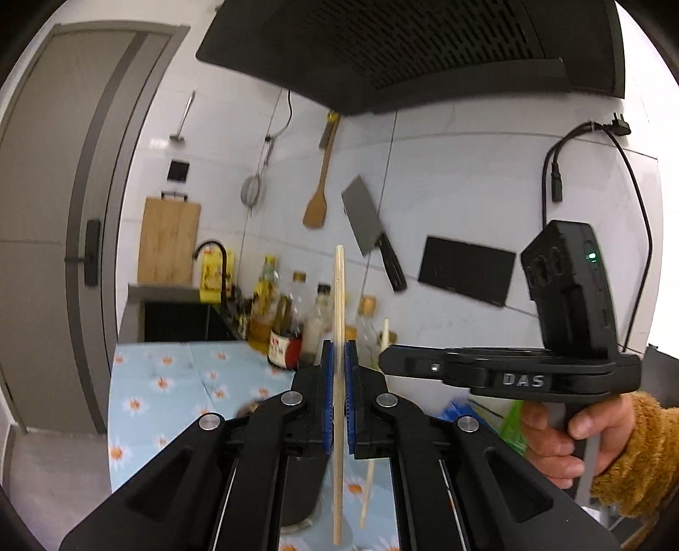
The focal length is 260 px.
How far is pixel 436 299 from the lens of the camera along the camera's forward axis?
0.448 m

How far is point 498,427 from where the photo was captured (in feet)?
0.987

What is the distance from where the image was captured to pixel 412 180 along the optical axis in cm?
49.0

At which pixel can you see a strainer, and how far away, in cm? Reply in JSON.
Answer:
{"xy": [251, 191], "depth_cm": 98.8}

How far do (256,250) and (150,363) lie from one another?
65.1 centimetres

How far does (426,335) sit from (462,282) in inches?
4.74

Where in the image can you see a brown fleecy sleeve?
(637, 458)

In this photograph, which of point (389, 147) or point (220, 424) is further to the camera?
point (389, 147)

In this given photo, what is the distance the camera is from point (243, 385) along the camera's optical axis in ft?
1.746

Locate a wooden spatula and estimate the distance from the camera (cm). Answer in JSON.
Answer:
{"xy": [318, 199], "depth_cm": 70.6}

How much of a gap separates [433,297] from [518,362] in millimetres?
367

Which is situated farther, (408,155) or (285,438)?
(408,155)

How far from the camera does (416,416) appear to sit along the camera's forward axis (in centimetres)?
7.0

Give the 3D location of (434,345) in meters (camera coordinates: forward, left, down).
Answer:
(0.444, -0.168, 0.112)

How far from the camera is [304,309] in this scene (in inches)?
25.42

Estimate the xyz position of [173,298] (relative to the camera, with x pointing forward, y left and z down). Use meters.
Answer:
(0.946, 0.707, 0.062)

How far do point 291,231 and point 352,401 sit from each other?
2.597 ft

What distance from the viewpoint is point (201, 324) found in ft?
3.361

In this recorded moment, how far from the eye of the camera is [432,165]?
455mm

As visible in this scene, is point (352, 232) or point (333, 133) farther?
point (333, 133)

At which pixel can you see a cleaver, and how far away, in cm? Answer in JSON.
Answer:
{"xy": [369, 225], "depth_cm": 55.7}
